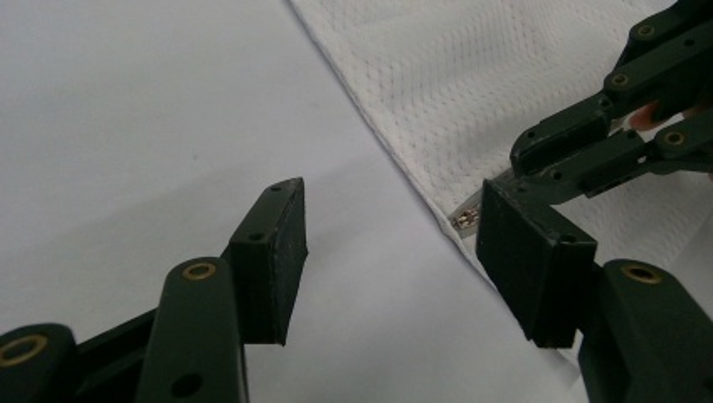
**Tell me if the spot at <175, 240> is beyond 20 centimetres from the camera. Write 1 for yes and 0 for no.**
0

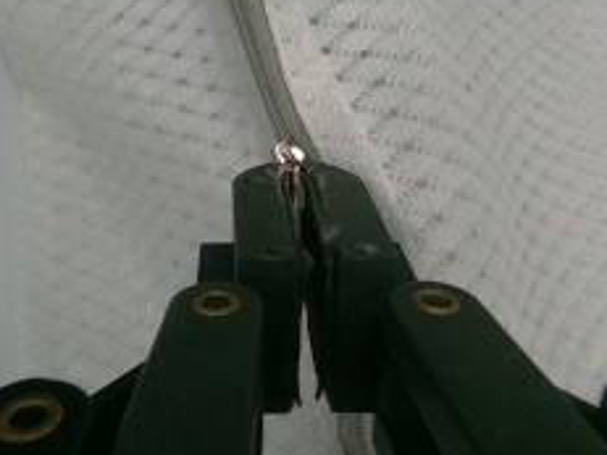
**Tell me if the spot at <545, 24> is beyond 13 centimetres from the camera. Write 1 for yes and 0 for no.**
1

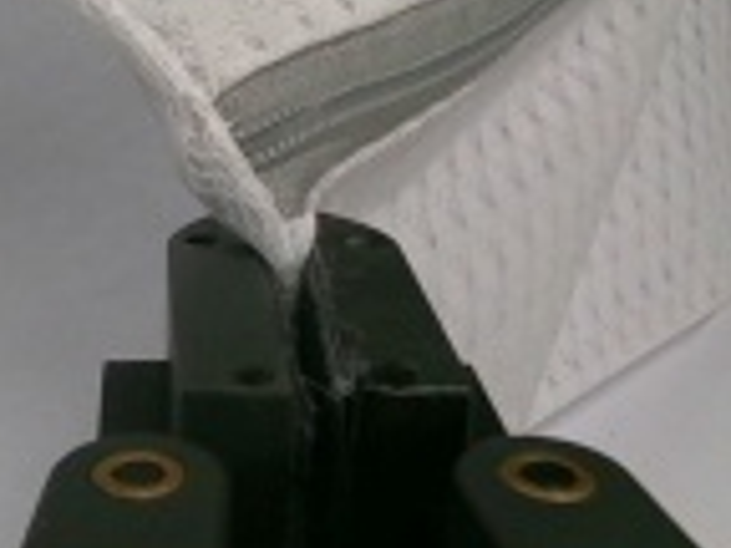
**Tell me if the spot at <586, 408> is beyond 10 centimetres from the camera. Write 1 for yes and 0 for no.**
1

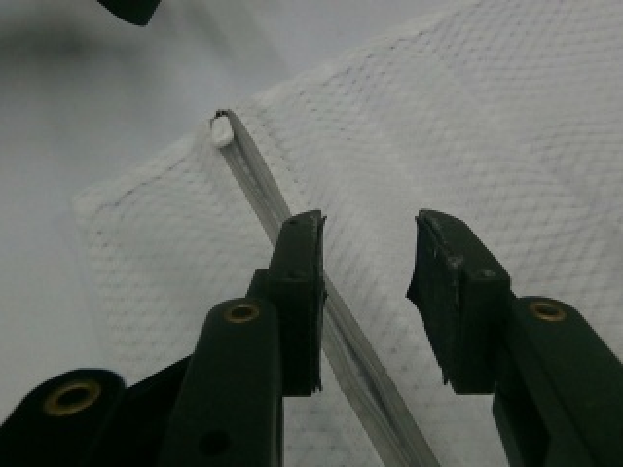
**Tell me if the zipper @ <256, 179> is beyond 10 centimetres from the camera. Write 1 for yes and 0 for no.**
1

